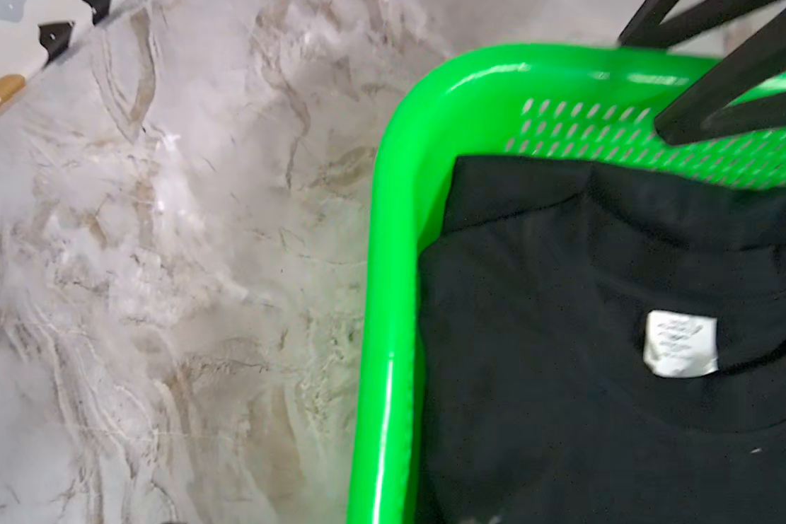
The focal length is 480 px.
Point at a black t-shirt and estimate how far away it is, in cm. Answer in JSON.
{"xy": [736, 515], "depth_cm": 21.5}
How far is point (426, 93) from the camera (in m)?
0.196
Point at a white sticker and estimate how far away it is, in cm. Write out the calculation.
Location: (680, 338)
Endpoints: (645, 341), (716, 350)
Span in pixels = √((716 - 645)² + (350 - 341)²) = 72 px
Physical span ≈ 3.4 cm
Distance from the camera = focal length × physical span / span in pixels = 480 × 3.4 / 72 = 22.7 cm
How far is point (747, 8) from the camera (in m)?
0.186
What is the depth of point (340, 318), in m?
0.270
